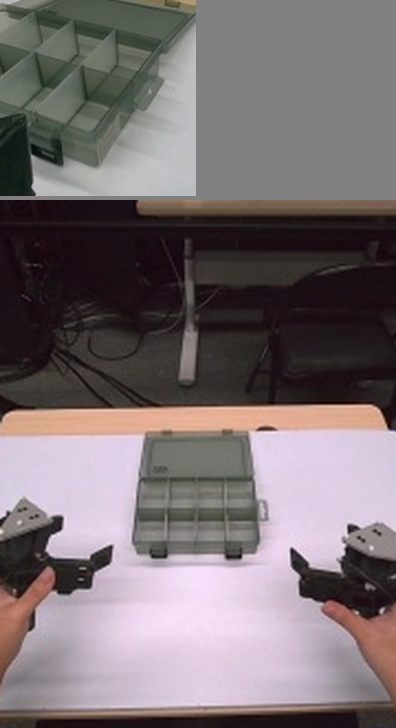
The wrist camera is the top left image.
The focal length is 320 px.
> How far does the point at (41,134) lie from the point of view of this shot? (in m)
0.231 m.
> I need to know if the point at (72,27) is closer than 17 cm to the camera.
No.
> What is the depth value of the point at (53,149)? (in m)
0.234 m.
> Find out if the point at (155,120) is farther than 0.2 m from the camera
Yes.
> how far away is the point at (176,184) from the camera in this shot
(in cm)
22.4 cm.
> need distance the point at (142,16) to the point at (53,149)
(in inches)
9.5 in.
